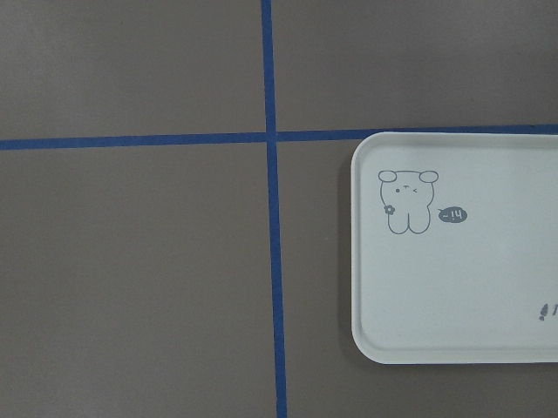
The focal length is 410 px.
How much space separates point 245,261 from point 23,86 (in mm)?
275

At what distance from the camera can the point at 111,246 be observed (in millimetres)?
389

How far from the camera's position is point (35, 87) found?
393mm

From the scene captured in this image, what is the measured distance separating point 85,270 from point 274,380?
0.209 m

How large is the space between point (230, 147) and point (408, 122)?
17.9cm

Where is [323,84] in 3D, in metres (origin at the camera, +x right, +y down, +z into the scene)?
(0.044, -0.127, 0.404)

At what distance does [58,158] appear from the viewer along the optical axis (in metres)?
0.391

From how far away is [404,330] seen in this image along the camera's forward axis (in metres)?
0.391

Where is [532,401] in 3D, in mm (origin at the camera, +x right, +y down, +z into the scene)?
(249, 187, 396)

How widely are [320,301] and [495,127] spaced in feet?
0.816

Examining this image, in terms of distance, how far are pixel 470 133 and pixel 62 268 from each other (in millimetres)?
414

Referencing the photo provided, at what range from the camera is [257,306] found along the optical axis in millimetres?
391

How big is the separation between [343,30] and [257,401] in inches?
14.77

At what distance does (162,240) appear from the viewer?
39.1cm

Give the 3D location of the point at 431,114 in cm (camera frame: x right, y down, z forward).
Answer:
(15.2, -9.7, 40.7)

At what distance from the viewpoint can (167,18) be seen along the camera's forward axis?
401 mm

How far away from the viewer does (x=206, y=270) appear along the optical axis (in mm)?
391

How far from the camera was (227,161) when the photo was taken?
0.397 meters
